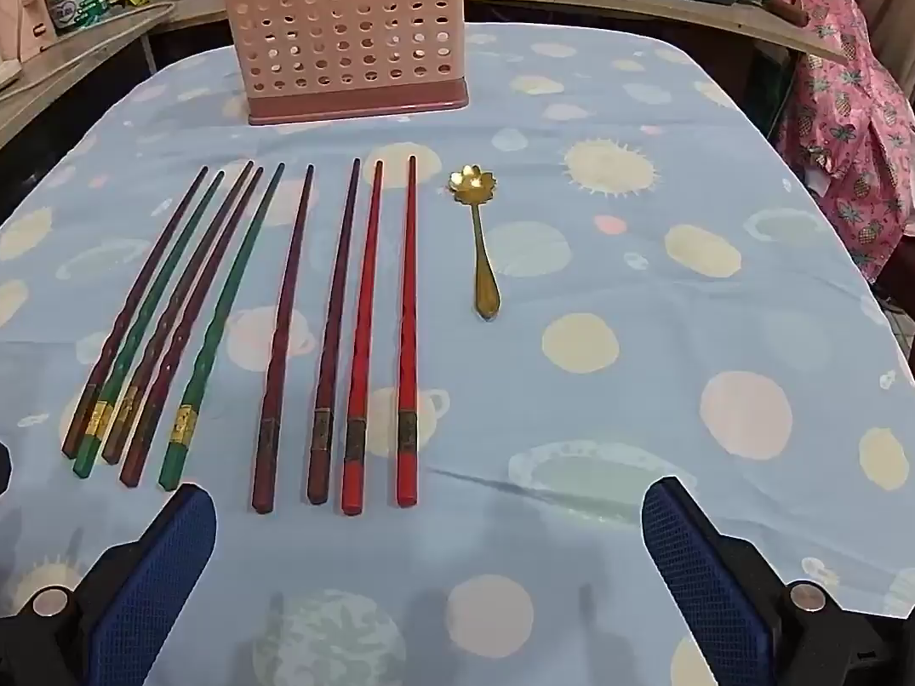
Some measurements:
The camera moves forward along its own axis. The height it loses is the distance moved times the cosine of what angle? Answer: Approximately 40 degrees.
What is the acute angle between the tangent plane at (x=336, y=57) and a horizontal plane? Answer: Approximately 88 degrees.
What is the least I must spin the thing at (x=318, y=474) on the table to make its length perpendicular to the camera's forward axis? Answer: Approximately 87 degrees.
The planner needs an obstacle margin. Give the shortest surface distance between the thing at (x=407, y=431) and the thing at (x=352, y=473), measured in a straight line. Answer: Approximately 12 mm.
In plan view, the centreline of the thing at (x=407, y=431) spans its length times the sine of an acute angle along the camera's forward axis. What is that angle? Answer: Approximately 87 degrees.
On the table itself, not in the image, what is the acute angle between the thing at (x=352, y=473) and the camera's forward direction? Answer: Approximately 2 degrees.
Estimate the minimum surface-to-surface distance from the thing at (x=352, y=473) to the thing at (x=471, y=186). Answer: Approximately 43 mm.
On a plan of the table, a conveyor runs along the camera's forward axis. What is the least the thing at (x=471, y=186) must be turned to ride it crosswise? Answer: Approximately 89 degrees.
